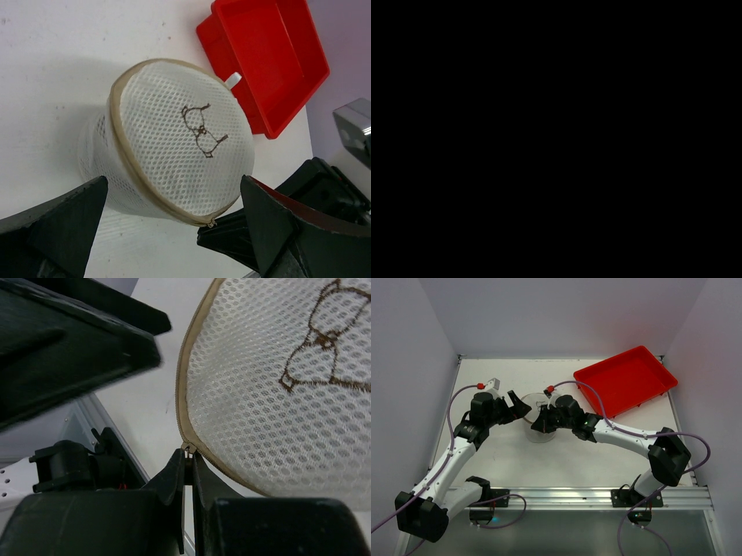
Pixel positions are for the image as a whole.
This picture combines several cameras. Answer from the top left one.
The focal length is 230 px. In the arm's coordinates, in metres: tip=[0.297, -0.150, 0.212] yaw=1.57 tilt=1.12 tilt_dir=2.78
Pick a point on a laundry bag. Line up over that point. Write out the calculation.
Laundry bag: at (180, 139)
Going straight down, the gripper lands at: (149, 177)
Error right in the image ~ 0.029 m
Error up in the image ~ 0.034 m
Image right, in the arm's axes = (cos(yaw), sin(yaw)) = (cos(1.57), sin(1.57)) = (0.001, 1.000)
Image up, in the arm's axes = (-sin(yaw), cos(yaw)) = (-1.000, 0.001)
Move = error right * image right + error up * image up = 0.029 * (0.001, 1.000) + 0.034 * (-1.000, 0.001) = (-0.034, 0.029) m
Goal = tip + move = (0.297, -0.150) + (-0.034, 0.029) = (0.263, -0.121) m
Distance to move = sqrt((-0.034)**2 + 0.029**2) = 0.045 m
Lined up to begin with (within 0.02 m)? 0.045 >= 0.02, so no
